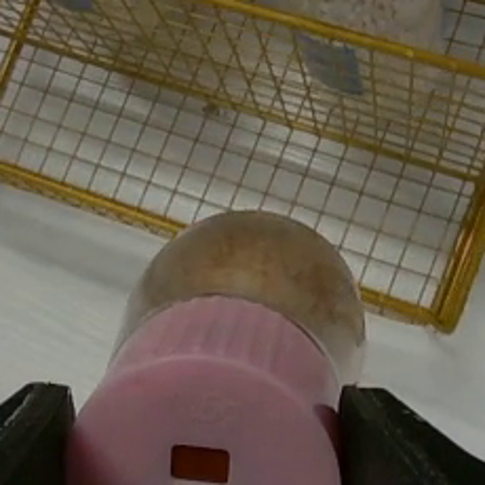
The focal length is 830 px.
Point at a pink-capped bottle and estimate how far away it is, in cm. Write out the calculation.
Position in the image: (203, 481)
Edge pixels: (96, 391), (333, 427)
Apparent span = sqrt((333 - 96)^2 + (427 - 391)^2) = 240 px
True span ≈ 3.8 cm
Depth = focal length * true span / apparent span = 830 * 3.8 / 240 = 13.1 cm
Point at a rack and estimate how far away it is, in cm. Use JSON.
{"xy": [161, 110], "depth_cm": 42.0}
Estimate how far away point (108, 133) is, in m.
0.426
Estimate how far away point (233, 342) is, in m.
0.132
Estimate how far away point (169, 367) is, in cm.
13.1
